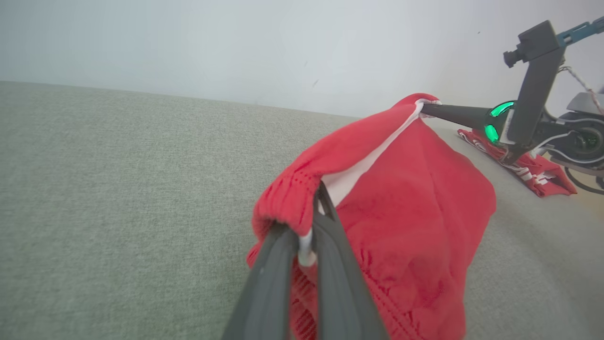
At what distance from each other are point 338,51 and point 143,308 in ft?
1.675

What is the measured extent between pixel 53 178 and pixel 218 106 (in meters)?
0.176

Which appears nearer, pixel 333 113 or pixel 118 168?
pixel 118 168

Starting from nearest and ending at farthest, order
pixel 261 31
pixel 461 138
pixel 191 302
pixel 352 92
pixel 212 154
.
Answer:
pixel 191 302
pixel 212 154
pixel 261 31
pixel 461 138
pixel 352 92

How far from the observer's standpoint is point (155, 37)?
36.3 cm

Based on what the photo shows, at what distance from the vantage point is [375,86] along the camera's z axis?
1.808 ft

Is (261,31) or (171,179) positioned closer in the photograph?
(171,179)

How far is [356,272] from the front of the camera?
6.5cm

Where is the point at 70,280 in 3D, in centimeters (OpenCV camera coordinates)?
(-12.1, 5.2, 11.2)

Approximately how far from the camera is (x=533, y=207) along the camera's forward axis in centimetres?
32.1

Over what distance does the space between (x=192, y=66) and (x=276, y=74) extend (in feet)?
0.510

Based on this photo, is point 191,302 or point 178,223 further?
point 178,223

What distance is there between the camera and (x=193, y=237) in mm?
146

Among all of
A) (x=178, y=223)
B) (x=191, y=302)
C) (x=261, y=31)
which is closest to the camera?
(x=191, y=302)

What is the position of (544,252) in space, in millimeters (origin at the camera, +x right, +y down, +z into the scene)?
(276, 83, 247)

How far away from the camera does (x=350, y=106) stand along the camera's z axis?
1.860 ft

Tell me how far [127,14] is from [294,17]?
0.873ft

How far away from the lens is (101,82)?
37.9 centimetres

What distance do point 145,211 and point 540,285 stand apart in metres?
0.347

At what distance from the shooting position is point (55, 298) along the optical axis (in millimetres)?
105

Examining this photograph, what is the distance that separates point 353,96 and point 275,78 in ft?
0.646

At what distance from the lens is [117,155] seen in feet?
0.588

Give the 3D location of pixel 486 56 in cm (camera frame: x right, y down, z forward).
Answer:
(49.4, -33.1, 59.2)
